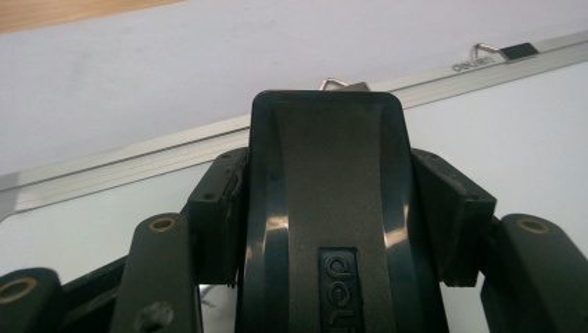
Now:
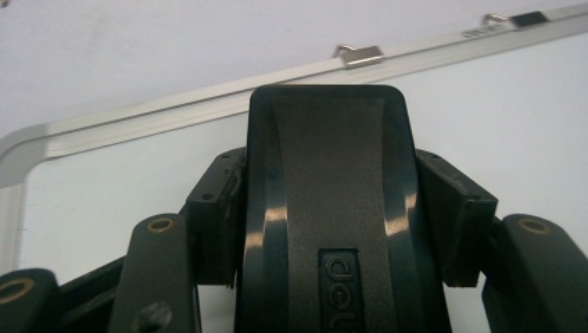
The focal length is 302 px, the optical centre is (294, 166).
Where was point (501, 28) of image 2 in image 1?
[491, 61]
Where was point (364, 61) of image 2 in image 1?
hidden
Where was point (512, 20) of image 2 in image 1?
[501, 52]
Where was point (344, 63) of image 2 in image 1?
hidden
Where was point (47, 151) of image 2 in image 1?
[17, 204]
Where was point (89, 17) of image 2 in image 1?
[71, 53]
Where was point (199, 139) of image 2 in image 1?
[180, 186]
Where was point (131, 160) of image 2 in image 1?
[107, 211]
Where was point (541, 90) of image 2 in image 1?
[535, 125]
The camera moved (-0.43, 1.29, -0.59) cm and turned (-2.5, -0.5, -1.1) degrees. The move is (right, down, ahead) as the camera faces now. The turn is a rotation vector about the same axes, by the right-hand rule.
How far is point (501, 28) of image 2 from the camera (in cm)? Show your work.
Same point in image 1: (491, 61)
Lens distortion: small
Without the rotation = (491, 61) rotated by (2.5, 0.5, 1.1) degrees = (500, 49)
Disparity in y = 49 - 28 = 21 px
Pixels from centre = 49 - 166 = -117 px
Depth = (focal length * move down - pixels from centre * move ahead) / disparity = (302 * 1.29 - (-117) * (-0.59)) / 21 = (389.58 - 69.03) / 21 = 320.55 / 21 = 15.3 cm
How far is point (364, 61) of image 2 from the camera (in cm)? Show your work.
Same point in image 1: hidden, so can't triangulate
Depth ≈ 13.7 cm
